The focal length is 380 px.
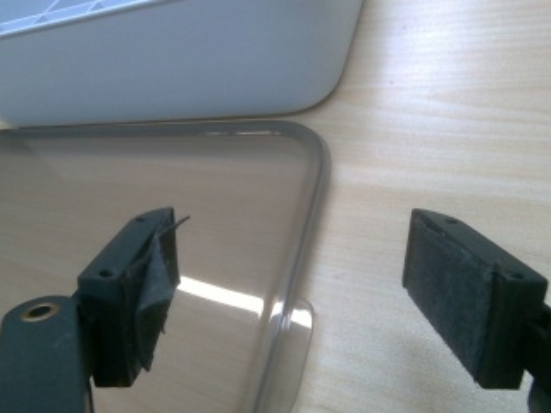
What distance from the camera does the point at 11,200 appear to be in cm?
25.6

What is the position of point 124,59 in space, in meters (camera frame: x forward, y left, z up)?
(0.202, 0.084, 0.082)

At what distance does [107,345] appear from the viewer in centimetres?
6.5

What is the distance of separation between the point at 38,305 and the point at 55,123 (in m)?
0.268

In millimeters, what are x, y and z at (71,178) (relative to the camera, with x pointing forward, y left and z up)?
(249, 140, 19)

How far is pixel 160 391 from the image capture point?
149 mm

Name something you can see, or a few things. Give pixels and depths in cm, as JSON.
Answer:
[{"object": "white box", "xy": [167, 59], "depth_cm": 19.6}]

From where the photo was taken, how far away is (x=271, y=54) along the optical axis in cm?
18.2

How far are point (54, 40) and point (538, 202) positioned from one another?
24.9 cm

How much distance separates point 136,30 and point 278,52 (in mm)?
71

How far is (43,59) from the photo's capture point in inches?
8.58

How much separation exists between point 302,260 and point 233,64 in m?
0.106

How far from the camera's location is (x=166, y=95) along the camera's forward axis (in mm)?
224

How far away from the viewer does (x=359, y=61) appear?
22.8 cm

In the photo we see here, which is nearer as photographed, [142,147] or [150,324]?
[150,324]

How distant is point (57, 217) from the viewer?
229 millimetres

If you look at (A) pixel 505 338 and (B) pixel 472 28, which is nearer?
(A) pixel 505 338

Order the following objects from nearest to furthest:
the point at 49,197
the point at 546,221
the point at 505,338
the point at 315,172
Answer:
the point at 505,338 → the point at 546,221 → the point at 315,172 → the point at 49,197
